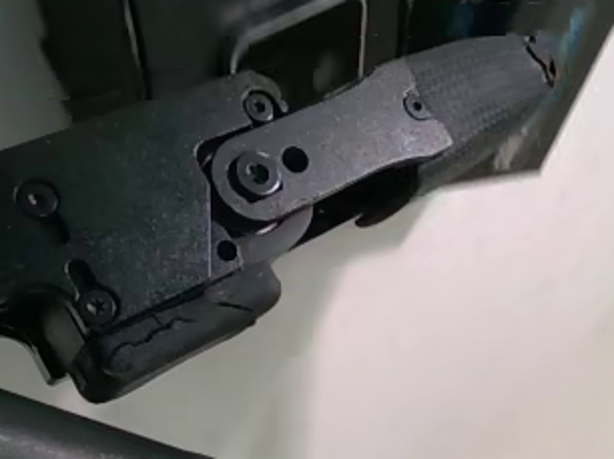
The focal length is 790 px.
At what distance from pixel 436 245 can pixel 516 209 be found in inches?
3.49

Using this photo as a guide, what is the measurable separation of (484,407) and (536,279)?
150 millimetres

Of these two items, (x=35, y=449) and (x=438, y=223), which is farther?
(x=438, y=223)

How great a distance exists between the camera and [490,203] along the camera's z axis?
1.461 ft

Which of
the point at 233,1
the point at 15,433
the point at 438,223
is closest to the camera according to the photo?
the point at 15,433

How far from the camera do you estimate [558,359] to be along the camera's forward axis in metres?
0.796

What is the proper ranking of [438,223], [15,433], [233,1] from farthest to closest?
[438,223]
[233,1]
[15,433]

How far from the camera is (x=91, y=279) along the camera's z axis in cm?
8.2

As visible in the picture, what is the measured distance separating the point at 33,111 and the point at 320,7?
7.3 centimetres

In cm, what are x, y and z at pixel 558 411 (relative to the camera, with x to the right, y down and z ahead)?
(29.2, 21.1, 88.9)

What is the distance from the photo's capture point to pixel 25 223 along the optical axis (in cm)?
7.9

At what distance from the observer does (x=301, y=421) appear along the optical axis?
0.408 m

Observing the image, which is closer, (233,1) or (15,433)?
(15,433)

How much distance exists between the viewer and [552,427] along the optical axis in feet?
2.879

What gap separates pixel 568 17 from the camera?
292 mm

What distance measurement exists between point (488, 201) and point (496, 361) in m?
0.230

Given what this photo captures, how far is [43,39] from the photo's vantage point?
0.616ft

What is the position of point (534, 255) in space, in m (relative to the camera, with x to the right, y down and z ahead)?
(0.161, 0.019, 0.554)

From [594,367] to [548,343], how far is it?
23.0 centimetres

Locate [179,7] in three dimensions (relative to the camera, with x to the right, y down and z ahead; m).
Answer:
(-0.025, -0.043, 0.162)

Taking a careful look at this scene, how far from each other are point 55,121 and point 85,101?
0.043ft

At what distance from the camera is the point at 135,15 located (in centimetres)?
15.6

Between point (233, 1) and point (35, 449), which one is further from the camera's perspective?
point (233, 1)
